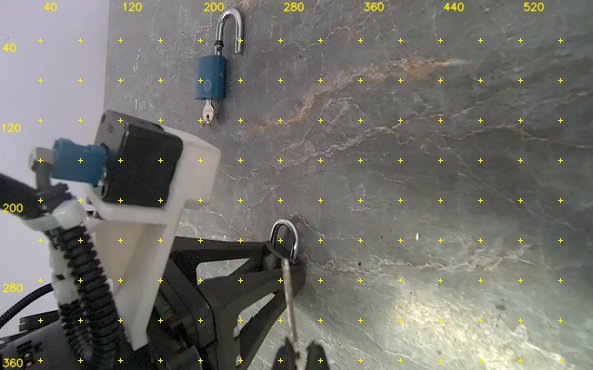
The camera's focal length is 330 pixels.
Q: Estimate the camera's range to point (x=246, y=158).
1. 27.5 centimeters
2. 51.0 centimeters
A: 1
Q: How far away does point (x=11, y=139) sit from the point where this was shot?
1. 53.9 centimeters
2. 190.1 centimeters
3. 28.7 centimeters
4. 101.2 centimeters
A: 1
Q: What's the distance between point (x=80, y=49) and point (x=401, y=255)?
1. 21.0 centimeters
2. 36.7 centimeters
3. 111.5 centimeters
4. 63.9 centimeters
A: 4
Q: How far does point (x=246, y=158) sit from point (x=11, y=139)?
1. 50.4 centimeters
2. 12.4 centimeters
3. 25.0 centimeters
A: 1
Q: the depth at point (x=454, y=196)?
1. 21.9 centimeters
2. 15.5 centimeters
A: 2
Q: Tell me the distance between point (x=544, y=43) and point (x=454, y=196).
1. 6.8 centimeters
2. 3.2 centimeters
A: 1
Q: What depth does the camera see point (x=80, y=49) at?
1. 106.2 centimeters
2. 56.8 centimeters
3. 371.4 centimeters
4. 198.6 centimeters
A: 2
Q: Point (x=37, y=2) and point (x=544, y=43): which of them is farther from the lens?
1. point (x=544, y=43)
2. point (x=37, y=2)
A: 2
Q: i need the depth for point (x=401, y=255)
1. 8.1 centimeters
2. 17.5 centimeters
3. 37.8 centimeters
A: 2
